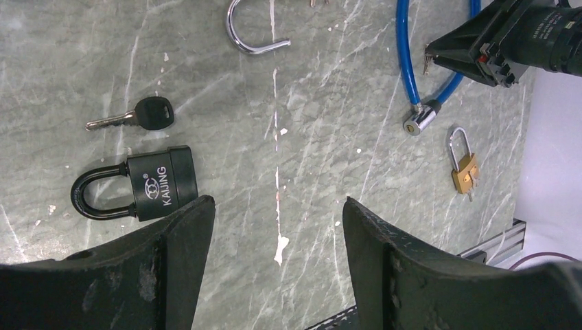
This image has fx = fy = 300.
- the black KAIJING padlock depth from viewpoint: 228 mm
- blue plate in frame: 0
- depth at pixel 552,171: 631 mm
